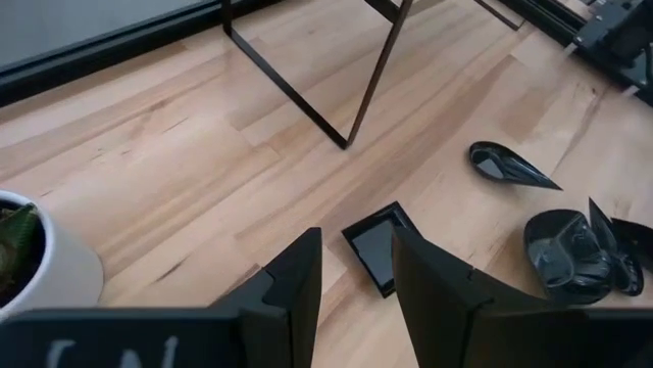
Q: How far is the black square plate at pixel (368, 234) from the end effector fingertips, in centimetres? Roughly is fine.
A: 17cm
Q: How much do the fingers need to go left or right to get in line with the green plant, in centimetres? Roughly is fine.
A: left: 17cm
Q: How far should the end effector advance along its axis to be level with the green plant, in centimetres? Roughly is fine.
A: 5cm
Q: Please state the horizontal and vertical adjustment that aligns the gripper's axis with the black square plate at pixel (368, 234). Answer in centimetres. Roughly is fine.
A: right: 2cm, down: 8cm
